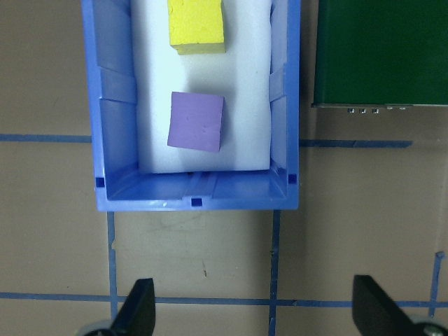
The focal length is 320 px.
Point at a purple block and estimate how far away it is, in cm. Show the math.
Pixel: (197, 121)
Opposite edges: (193, 149), (198, 94)
Size in the image = √((198 − 193)² + (149 − 94)²) = 55 px
Physical size ≈ 6.0 cm
Depth = focal length × physical size / size in the image = 320 × 6.0 / 55 = 34.9 cm
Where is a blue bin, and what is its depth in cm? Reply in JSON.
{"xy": [113, 105], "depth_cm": 33.8}
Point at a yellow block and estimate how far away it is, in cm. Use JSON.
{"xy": [197, 24], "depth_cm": 33.8}
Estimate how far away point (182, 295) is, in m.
0.485
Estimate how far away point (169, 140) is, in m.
0.358
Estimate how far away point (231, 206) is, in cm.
31.7
